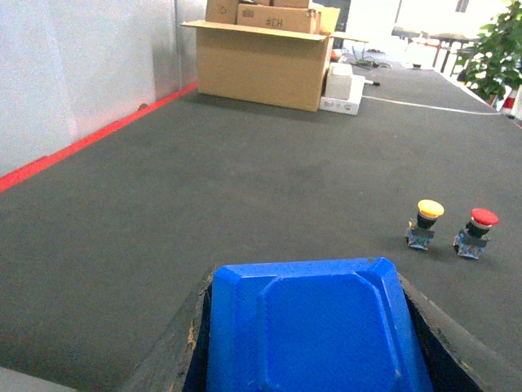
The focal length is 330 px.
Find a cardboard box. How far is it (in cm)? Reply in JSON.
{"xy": [289, 20], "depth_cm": 106.8}
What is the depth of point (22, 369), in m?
0.342
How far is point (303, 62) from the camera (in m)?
1.091
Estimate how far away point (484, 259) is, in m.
0.540
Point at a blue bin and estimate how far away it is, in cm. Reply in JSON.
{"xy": [299, 326], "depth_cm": 7.0}
